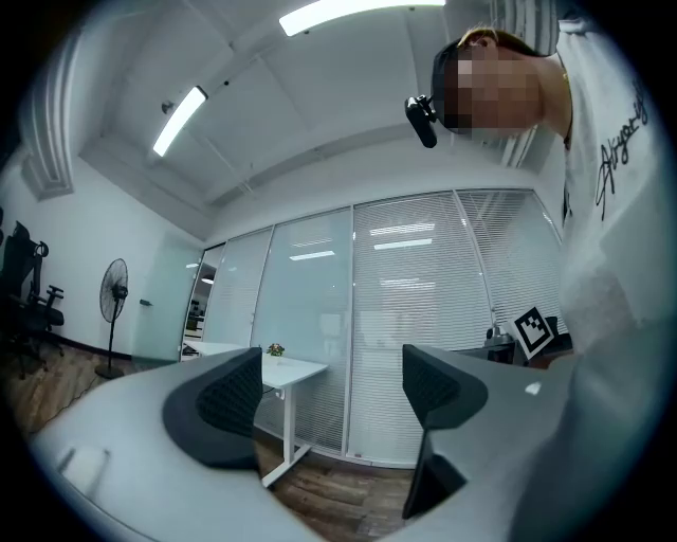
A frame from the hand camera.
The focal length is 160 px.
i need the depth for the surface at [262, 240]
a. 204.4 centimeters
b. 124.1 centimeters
a

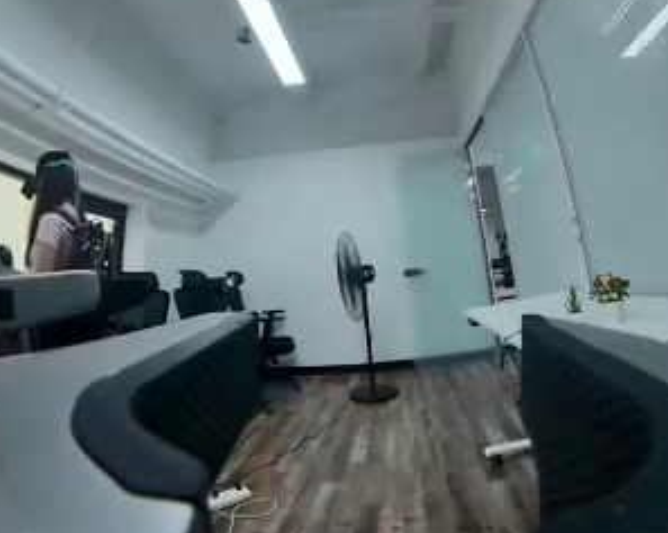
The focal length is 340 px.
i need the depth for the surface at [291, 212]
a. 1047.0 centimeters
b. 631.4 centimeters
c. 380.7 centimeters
c

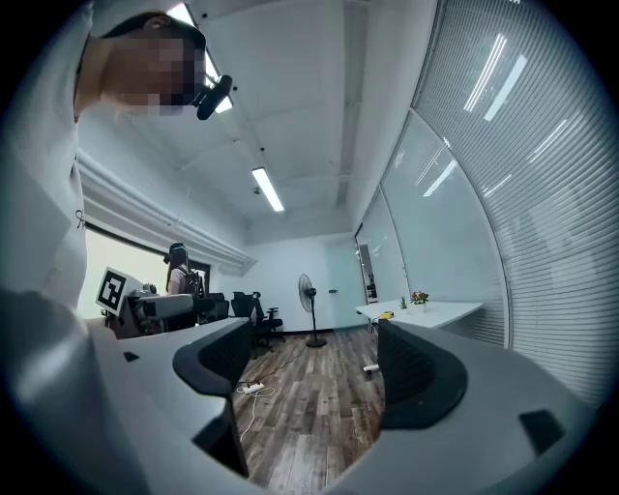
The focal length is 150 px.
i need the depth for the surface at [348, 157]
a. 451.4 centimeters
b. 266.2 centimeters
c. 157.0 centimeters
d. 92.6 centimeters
b

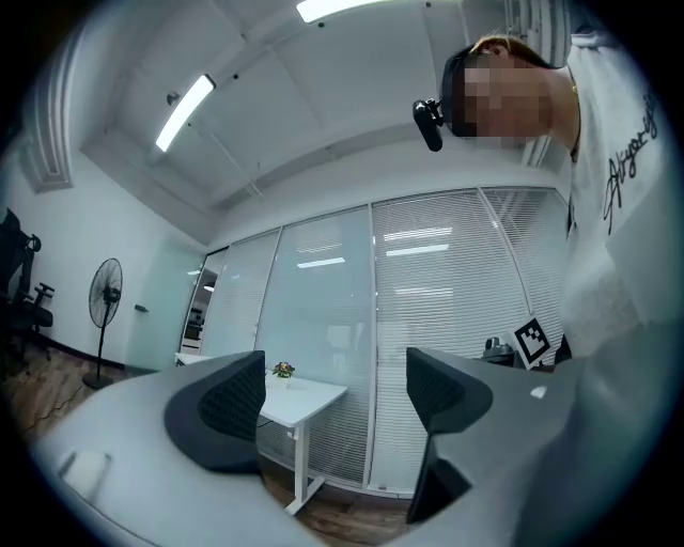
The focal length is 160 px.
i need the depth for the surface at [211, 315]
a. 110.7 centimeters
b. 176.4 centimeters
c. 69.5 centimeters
b

